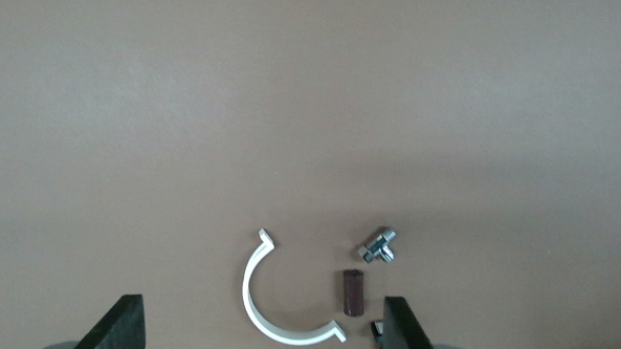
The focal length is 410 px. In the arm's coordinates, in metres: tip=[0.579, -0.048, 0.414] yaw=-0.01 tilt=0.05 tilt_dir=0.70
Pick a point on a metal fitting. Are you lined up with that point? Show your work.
Metal fitting: pixel (375, 247)
Going straight down, the gripper lands at: (271, 193)
Offset right in the image ≈ 0.146 m
Offset up in the image ≈ -0.080 m
Image right, in the arm's axes = (cos(yaw), sin(yaw)) = (cos(-0.01), sin(-0.01)) = (1.000, -0.010)
Image up, in the arm's axes = (-sin(yaw), cos(yaw)) = (0.010, 1.000)
Move = offset right × image right + offset up × image up = 0.146 × (1.000, -0.010) + (-0.080) × (0.010, 1.000) = (0.145, -0.081) m
New position = tip + move = (0.579, -0.048) + (0.145, -0.081) = (0.724, -0.129) m
Length of the move = √(0.145² + (-0.081)²) = 0.166 m
Lined up (within 0.02 m)? 0.166 ≥ 0.02, so no
